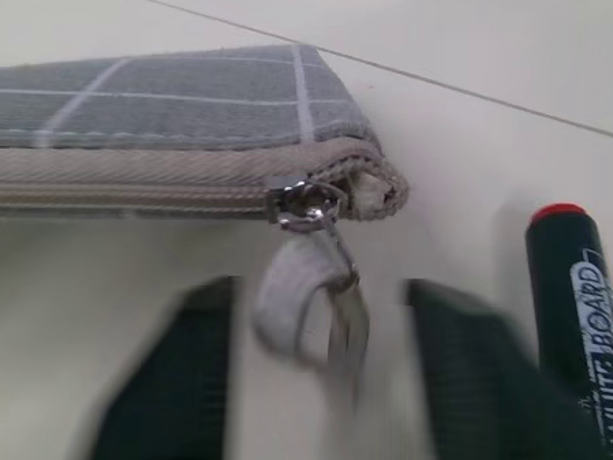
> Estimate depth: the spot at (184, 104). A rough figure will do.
around 11 centimeters
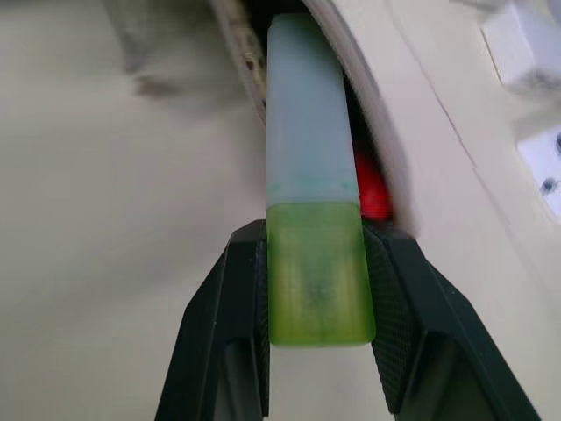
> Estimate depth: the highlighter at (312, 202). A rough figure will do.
around 9 centimeters
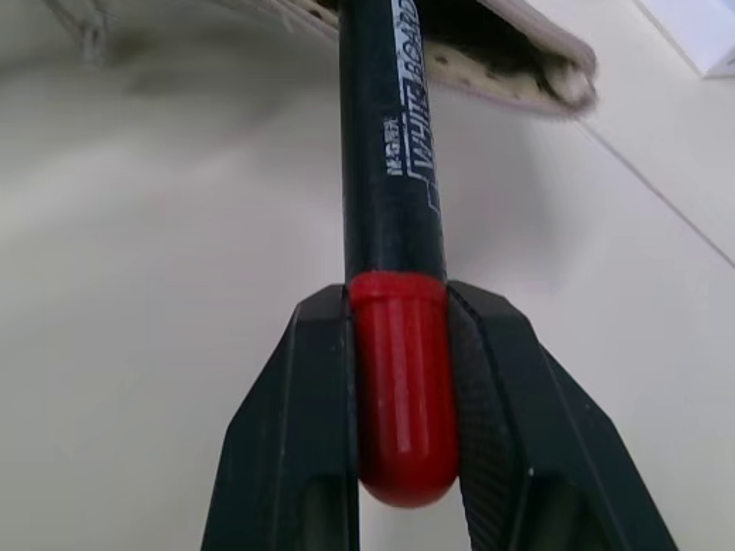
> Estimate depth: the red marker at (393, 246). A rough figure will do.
around 9 centimeters
